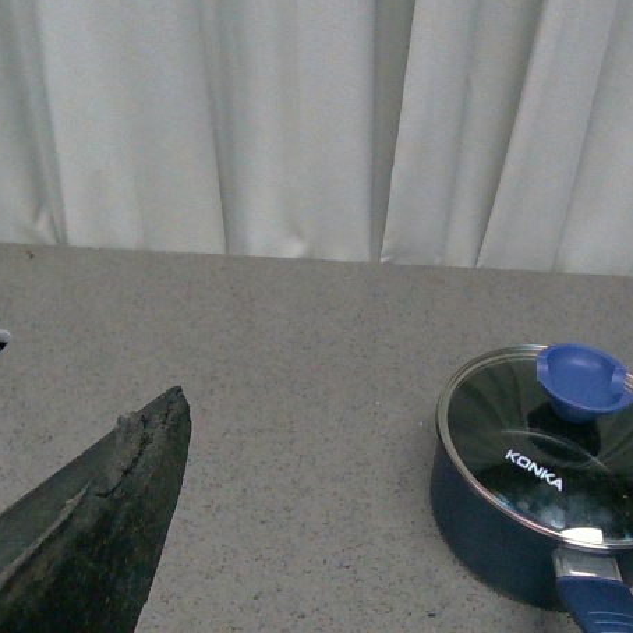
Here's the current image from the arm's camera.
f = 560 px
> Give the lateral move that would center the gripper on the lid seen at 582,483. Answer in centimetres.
Right by 11.8 centimetres.
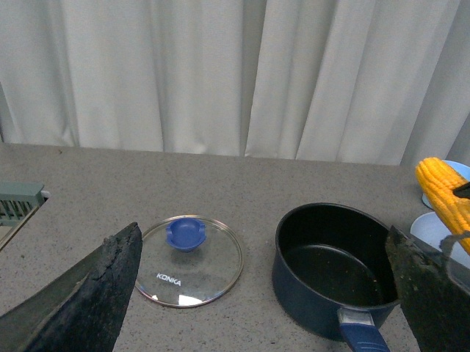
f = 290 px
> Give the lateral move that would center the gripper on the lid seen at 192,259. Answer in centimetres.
Left by 7.4 centimetres.
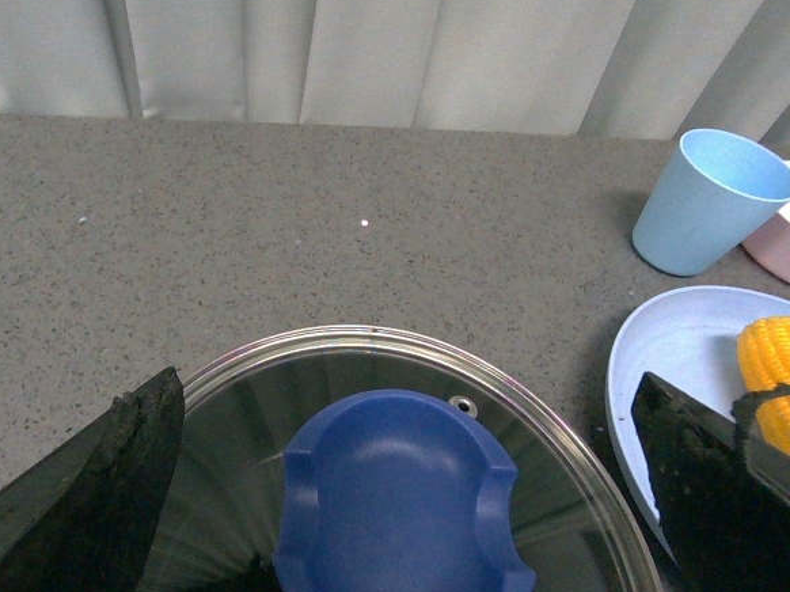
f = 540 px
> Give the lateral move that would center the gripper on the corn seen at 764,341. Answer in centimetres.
Right by 22.3 centimetres.
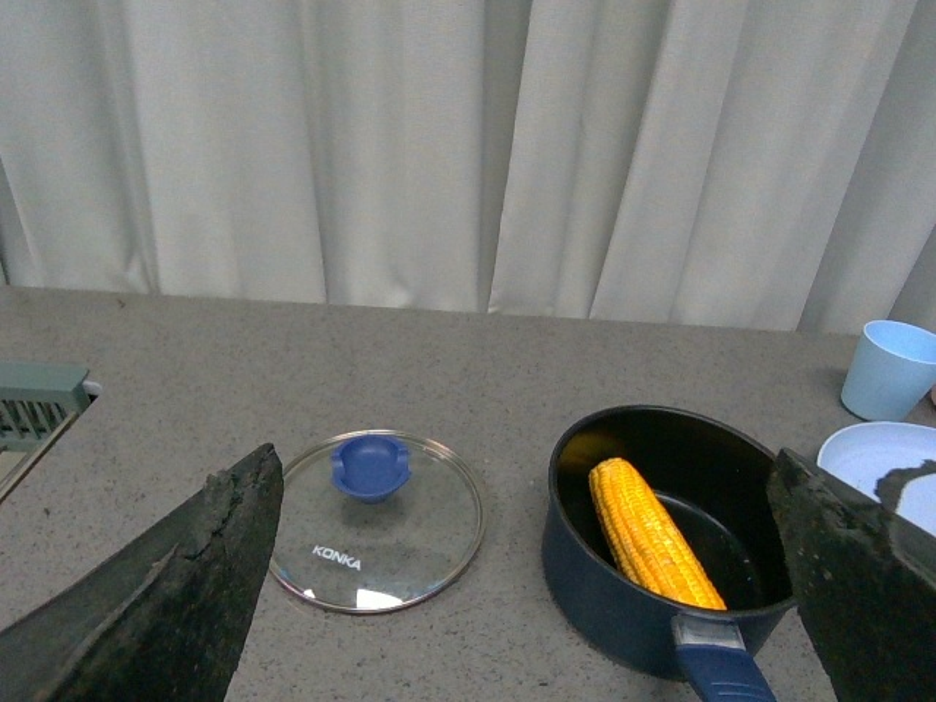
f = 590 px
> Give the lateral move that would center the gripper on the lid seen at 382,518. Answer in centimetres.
Left by 7.4 centimetres.
